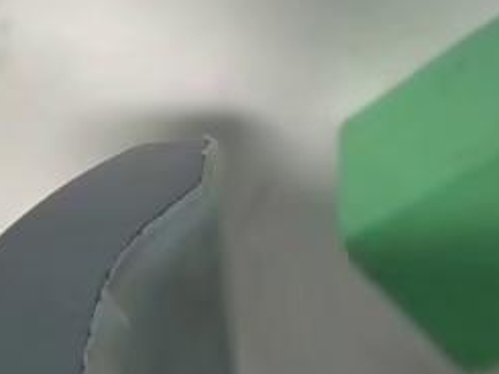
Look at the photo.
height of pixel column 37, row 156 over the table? 0.0 centimeters
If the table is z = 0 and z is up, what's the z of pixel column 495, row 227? 4.3 centimeters
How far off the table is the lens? 14.2 centimeters
